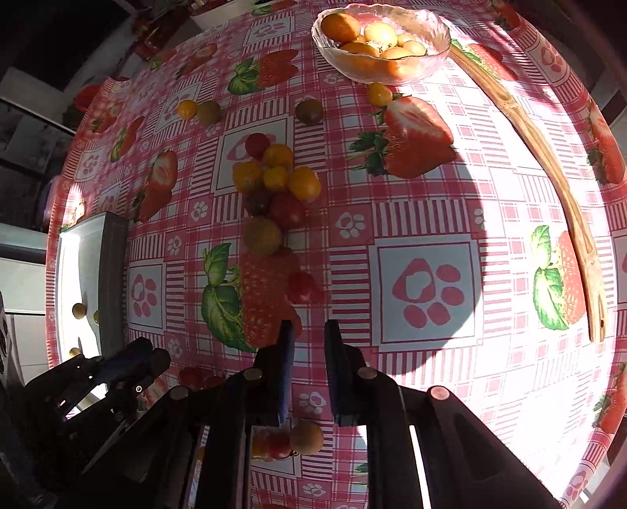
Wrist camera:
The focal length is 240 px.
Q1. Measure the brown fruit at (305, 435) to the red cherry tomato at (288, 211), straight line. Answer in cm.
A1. Around 14.6 centimetres

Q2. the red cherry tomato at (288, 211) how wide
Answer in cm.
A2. Around 2.6 centimetres

